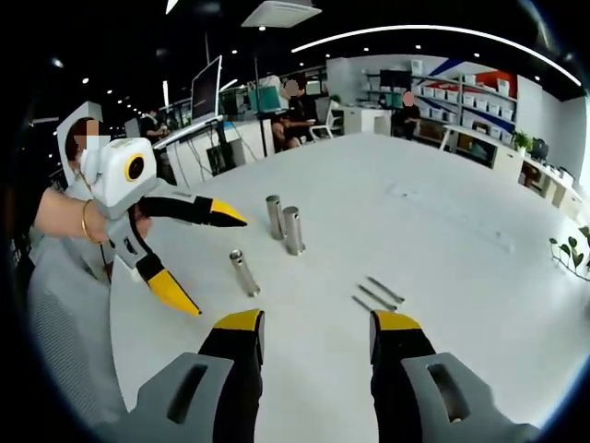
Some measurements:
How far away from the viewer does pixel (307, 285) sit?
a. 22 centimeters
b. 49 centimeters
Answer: a. 22 centimeters
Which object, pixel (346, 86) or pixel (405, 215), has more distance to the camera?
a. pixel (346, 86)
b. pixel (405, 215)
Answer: a. pixel (346, 86)
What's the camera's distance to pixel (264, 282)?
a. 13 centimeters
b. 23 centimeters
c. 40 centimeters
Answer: b. 23 centimeters
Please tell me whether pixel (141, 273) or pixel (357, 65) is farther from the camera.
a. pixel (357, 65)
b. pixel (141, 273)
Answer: a. pixel (357, 65)
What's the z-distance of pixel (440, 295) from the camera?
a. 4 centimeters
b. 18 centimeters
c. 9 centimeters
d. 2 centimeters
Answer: b. 18 centimeters
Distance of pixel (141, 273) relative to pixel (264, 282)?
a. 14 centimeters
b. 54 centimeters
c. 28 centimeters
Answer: a. 14 centimeters
